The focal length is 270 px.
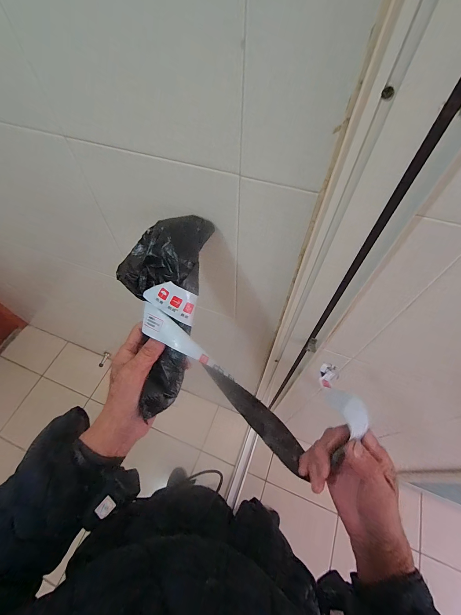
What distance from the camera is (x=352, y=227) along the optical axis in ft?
1.004

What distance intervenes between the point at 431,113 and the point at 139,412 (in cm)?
38.5

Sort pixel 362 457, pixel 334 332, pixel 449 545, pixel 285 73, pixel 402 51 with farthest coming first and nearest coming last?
pixel 449 545 → pixel 334 332 → pixel 362 457 → pixel 285 73 → pixel 402 51

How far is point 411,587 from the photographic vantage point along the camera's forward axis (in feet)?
0.886

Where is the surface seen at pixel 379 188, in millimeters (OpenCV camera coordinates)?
(142, -113, 261)

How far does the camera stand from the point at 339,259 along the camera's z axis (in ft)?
1.138

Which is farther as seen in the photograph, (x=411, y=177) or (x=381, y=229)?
(x=381, y=229)

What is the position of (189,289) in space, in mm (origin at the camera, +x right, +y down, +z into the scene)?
(-51, -22, 330)

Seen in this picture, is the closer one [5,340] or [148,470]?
[148,470]

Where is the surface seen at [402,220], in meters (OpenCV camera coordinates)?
(0.171, -0.087, 0.273)

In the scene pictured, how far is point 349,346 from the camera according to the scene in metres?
0.508

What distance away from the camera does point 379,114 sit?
0.217m

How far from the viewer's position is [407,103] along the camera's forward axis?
0.673ft

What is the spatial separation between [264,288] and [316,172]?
0.682 ft

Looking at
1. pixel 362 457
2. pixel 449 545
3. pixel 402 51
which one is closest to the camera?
pixel 402 51

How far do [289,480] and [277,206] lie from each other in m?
1.305

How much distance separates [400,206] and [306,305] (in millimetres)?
209

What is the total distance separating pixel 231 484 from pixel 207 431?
25.6 centimetres

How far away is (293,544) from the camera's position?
3.657 feet

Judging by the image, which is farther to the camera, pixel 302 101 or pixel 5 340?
pixel 5 340

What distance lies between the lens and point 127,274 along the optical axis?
0.333 meters

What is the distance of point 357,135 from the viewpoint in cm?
23.3

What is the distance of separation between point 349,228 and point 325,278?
0.295 feet
